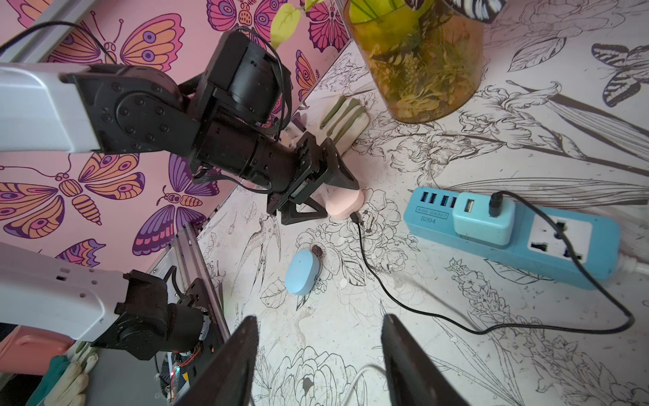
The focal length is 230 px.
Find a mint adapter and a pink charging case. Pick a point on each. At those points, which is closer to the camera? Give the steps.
Mint adapter: at (482, 221), depth ~ 18.3 cm
Pink charging case: at (343, 206), depth ~ 33.1 cm
Depths: 18.3 < 33.1
Answer: mint adapter
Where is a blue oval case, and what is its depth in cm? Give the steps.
Location: (303, 272)
Opposite edges: (289, 267), (317, 278)
Size in the image = sqrt((317 - 289)**2 + (278 - 267)**2) = 30 px
True size ~ 4.4 cm
Distance = focal length * true size / size in the image = 230 * 4.4 / 30 = 33.7 cm
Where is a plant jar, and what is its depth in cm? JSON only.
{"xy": [418, 63], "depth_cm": 29.3}
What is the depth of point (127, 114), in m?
0.18
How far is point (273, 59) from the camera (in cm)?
21.3
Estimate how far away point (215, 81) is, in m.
0.21
